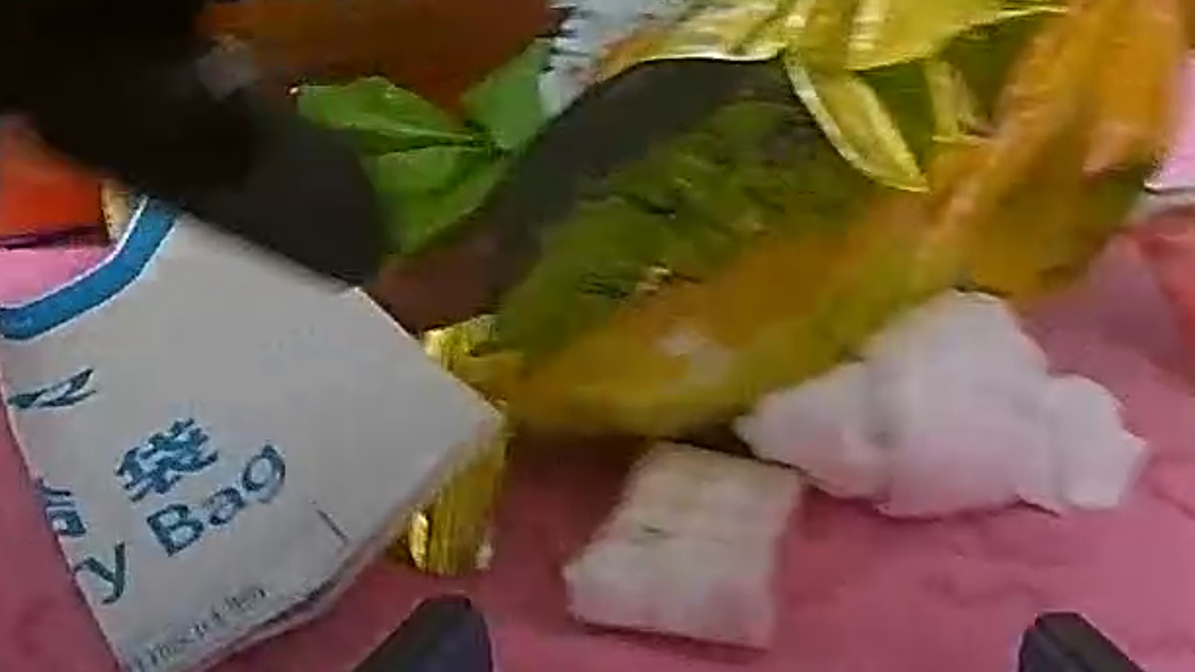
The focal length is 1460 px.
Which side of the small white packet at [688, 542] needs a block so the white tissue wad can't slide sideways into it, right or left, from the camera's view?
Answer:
right
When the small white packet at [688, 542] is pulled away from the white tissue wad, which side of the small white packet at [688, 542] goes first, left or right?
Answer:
left
